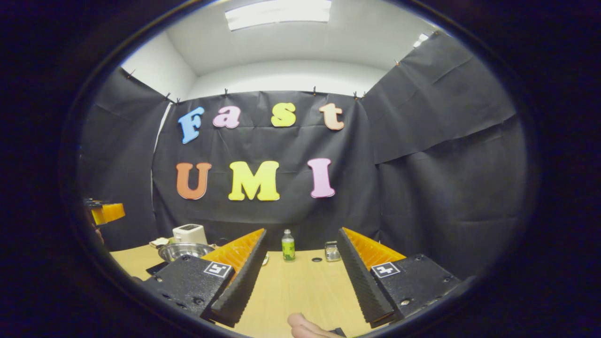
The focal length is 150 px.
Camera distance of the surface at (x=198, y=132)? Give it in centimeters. Estimated at 95.7 cm.
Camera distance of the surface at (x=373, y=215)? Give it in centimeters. Estimated at 97.8 cm.
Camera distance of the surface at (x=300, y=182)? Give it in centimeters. Estimated at 103.6 cm.
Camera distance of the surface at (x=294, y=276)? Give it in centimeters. Estimated at 49.2 cm.
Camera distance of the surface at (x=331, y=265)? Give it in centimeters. Estimated at 57.3 cm.
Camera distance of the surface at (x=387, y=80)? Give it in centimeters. Estimated at 86.6 cm.
